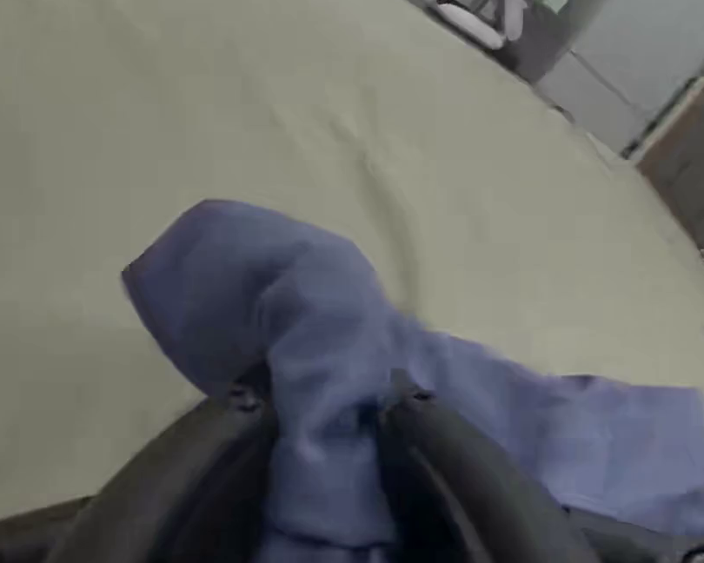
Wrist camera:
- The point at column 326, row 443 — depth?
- 3.6 in
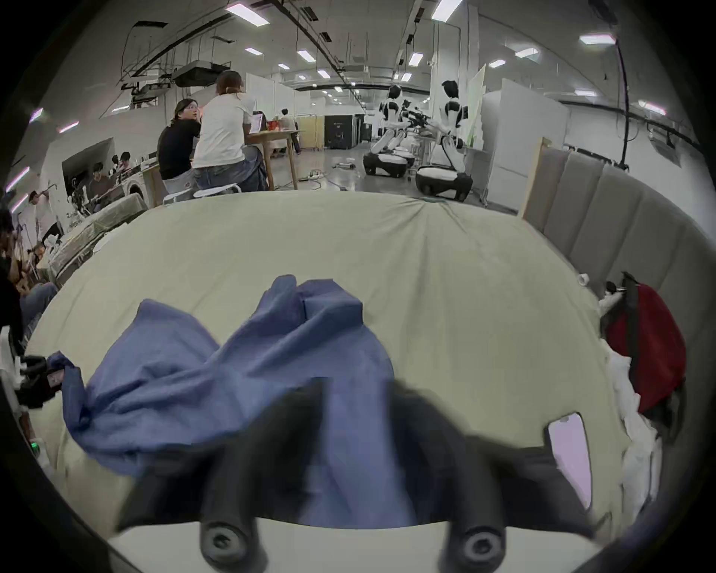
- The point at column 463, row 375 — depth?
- 8.5 in
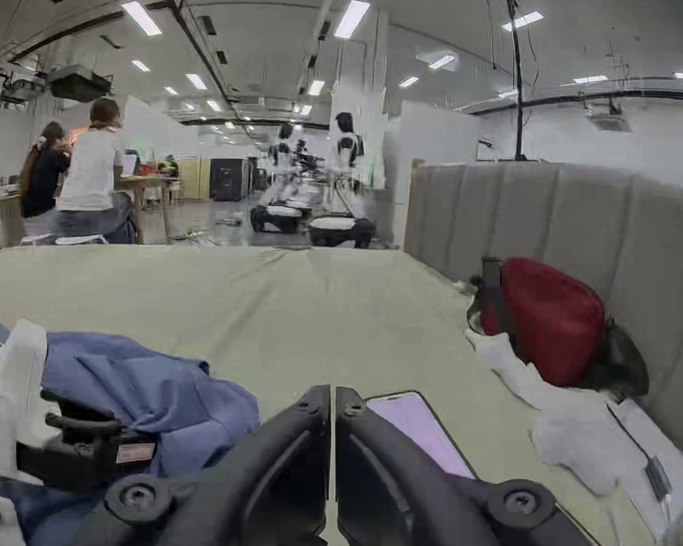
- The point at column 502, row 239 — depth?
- 21.4 in
